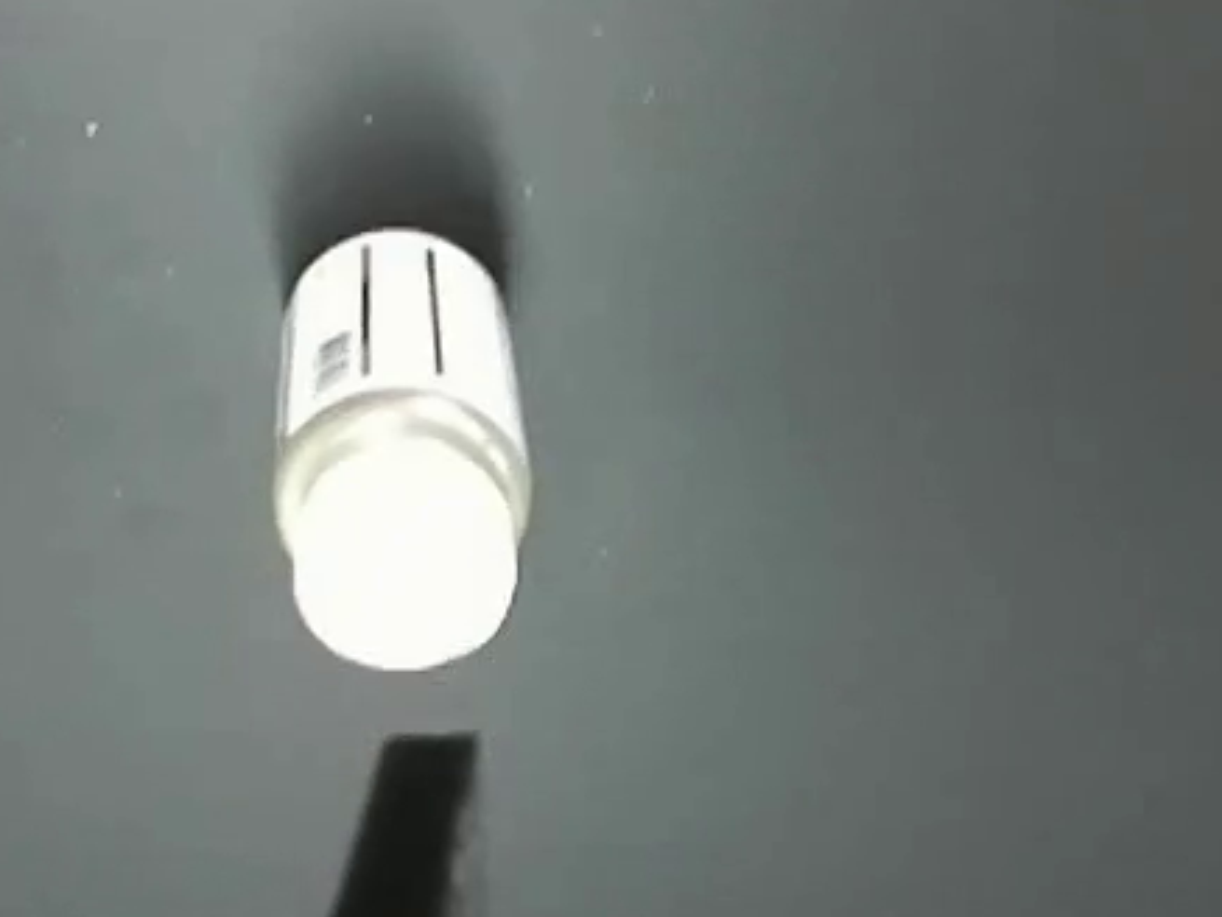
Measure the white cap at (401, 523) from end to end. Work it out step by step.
True span ≈ 4.5 cm
Edges: (401, 431), (401, 669)
Span in pixels = 669 - 431 = 238 px
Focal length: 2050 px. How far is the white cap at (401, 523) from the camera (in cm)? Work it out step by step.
Depth = focal length * true span / span in pixels = 2050 * 4.5 / 238 = 38.8 cm
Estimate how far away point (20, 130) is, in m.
0.43
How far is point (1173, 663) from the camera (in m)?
0.55
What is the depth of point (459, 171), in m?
0.45
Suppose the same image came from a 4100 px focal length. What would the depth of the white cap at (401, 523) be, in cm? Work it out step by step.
Depth = focal length * true span / span in pixels = 4100 * 4.5 / 238 = 77.5 cm
